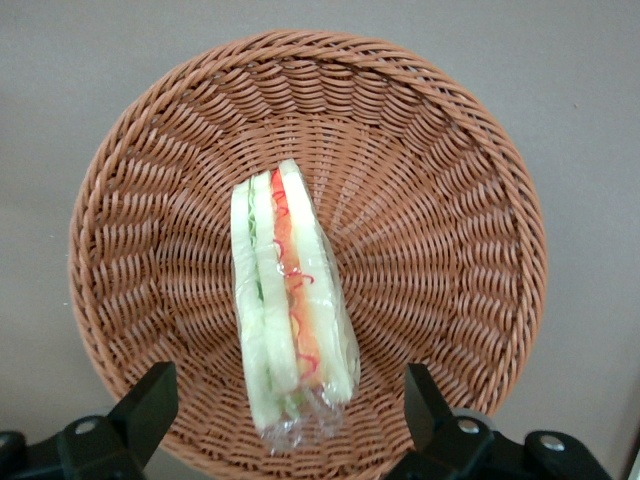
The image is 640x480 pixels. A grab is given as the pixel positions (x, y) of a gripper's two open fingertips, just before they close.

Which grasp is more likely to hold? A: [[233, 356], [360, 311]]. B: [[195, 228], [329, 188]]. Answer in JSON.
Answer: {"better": "A", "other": "off_balance"}

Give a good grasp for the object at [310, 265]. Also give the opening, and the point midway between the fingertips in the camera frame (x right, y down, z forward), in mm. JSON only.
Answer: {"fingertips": [[221, 343], [365, 297]], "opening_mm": 78, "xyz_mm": [-15, 39, 199]}

